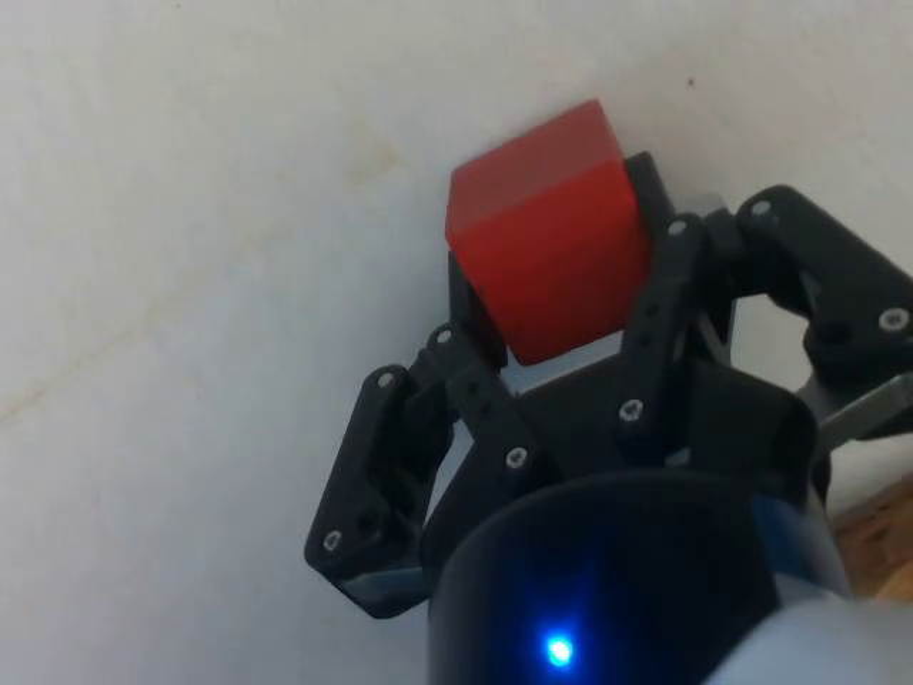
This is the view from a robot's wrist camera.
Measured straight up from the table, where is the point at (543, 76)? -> Approximately 0 millimeters.
